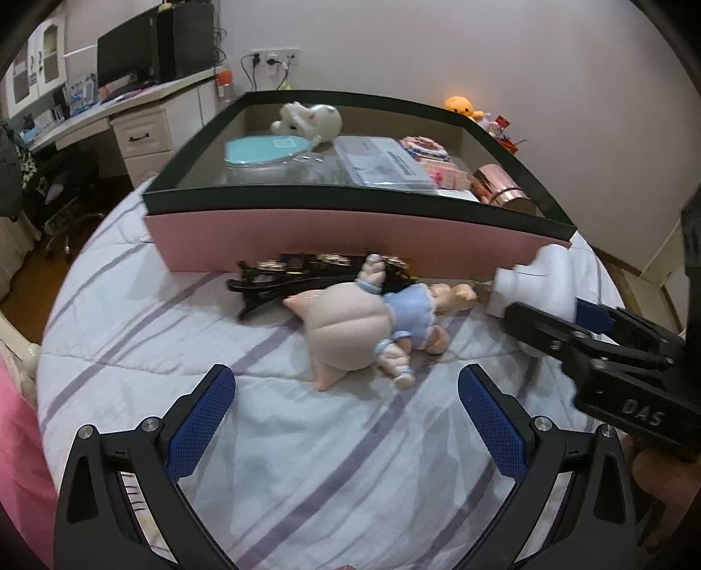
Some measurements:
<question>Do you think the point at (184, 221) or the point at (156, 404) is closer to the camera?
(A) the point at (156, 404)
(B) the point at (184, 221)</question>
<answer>A</answer>
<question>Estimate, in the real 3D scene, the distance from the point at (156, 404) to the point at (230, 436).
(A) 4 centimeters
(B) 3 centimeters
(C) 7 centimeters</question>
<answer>A</answer>
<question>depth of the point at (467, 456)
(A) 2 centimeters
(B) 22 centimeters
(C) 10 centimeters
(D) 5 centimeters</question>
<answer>C</answer>
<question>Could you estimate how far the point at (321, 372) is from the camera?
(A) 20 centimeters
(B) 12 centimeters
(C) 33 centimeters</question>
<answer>B</answer>
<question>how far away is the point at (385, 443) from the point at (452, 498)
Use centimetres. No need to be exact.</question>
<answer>4 centimeters</answer>
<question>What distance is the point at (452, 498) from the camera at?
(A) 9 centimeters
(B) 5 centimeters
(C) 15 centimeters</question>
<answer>A</answer>
